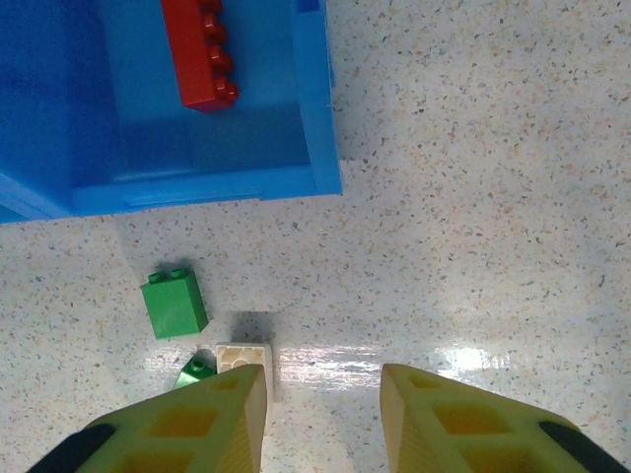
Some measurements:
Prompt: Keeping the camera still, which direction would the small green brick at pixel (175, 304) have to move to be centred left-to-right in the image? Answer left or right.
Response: Right

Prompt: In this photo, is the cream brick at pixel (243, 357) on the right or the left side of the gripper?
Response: Left

